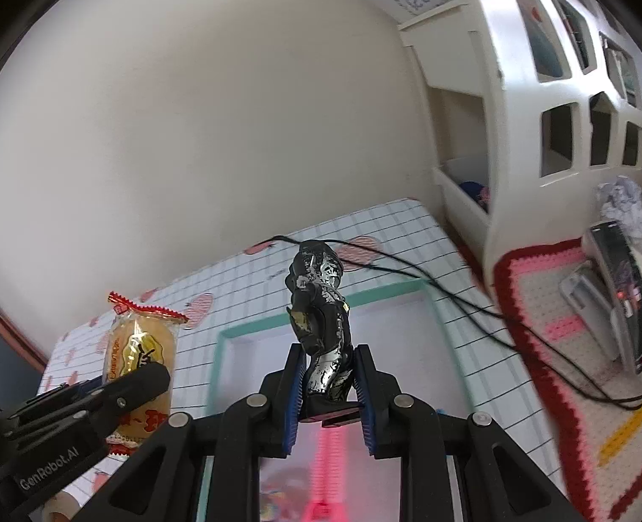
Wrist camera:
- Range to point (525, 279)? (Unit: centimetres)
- 21.2 centimetres
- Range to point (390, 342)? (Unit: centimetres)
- 22.9 centimetres
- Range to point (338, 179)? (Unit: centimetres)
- 46.7 centimetres
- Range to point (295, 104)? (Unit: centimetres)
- 37.6 centimetres
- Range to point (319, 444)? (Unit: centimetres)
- 15.7 centimetres
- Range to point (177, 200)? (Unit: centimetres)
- 46.0 centimetres
